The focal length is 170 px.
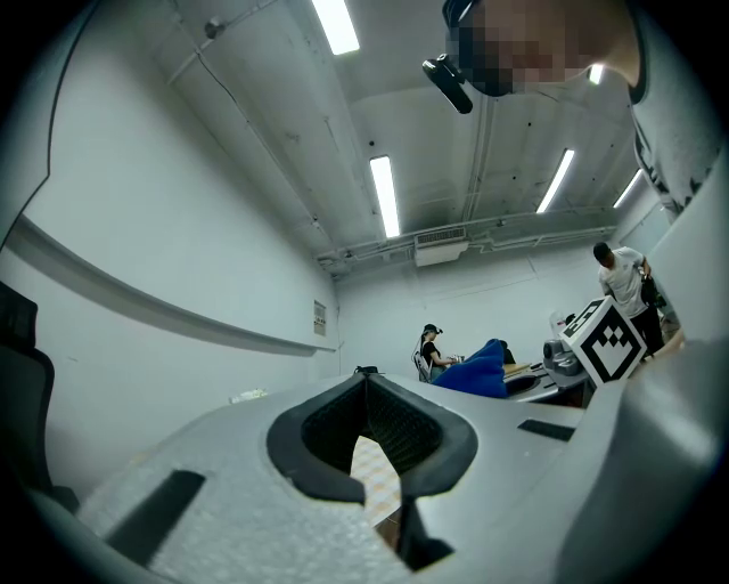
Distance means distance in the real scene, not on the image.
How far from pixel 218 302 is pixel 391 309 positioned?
270.6cm

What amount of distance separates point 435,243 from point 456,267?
0.85 metres

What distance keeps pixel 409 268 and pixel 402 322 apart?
3.627 ft

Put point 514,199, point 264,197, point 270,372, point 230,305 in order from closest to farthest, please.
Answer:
1. point 230,305
2. point 270,372
3. point 264,197
4. point 514,199

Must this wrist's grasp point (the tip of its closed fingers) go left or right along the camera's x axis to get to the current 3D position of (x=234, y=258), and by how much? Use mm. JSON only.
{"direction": "left", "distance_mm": 1206}

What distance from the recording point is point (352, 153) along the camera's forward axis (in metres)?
1.73

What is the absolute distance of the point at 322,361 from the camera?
8.895 ft

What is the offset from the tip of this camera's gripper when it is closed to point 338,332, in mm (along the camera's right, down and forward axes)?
(-496, 817, 3199)

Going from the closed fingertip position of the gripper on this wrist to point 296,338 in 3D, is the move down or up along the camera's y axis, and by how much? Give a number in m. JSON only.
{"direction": "down", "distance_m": 0.582}

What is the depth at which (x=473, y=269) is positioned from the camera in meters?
3.10

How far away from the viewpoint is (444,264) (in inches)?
129.55

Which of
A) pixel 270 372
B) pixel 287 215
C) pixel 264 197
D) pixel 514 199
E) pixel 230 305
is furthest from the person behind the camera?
pixel 514 199

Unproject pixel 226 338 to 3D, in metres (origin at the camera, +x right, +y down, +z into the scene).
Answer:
(-1.230, 0.446, 1.269)

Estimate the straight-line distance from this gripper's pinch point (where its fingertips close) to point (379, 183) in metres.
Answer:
1.92

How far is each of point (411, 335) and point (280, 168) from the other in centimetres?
310.9

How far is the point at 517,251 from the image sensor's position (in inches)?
116.63

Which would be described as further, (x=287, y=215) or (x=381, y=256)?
(x=381, y=256)

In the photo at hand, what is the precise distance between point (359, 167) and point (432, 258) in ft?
6.55

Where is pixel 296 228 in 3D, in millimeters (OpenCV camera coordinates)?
(-940, -840, 2258)

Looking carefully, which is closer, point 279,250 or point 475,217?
point 279,250

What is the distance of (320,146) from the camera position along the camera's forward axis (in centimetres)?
160.7

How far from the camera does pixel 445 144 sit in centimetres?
170.3

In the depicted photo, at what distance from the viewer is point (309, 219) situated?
2.32 metres

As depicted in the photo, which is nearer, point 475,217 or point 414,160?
point 414,160

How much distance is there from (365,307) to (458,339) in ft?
6.02

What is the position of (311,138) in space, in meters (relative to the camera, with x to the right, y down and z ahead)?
(-0.576, -1.658, 1.503)

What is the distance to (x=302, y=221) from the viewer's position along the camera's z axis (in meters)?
2.31
